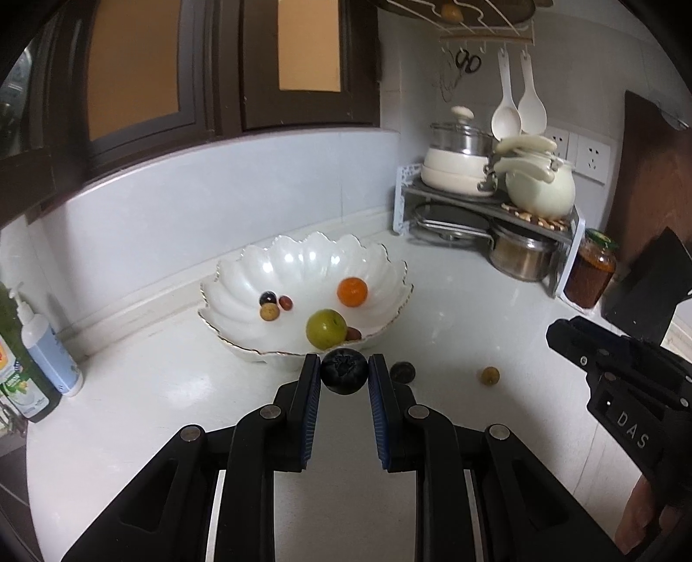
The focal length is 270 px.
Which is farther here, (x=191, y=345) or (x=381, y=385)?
(x=191, y=345)

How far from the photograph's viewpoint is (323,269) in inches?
17.98

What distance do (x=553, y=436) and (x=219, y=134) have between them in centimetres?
67.3

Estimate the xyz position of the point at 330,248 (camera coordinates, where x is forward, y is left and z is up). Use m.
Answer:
(0.462, 0.026, 0.055)

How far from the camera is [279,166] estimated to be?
1.419 ft

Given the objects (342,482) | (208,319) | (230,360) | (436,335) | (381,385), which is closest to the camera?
(381,385)

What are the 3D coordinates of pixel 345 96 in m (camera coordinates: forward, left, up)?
(0.512, 0.001, 0.424)

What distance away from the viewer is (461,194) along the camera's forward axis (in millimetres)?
481

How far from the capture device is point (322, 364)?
0.382 ft

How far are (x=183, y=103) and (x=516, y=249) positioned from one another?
2.325 ft

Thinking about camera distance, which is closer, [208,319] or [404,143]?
[208,319]

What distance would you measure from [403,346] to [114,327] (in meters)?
0.459

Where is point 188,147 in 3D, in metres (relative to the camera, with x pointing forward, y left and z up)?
(0.365, 0.273, 0.237)

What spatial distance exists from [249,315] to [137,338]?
208 mm

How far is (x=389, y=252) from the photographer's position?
561mm

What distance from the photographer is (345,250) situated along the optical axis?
0.453 m

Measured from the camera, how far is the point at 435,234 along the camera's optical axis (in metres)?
0.649

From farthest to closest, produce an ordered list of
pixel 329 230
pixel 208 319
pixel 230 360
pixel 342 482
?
pixel 329 230 → pixel 230 360 → pixel 208 319 → pixel 342 482

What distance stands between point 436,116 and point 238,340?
71.5 centimetres

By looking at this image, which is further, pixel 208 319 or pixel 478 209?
pixel 478 209

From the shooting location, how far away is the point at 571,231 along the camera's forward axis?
373 mm

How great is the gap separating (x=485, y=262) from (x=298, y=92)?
0.535 metres

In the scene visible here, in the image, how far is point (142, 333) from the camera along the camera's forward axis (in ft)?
1.134
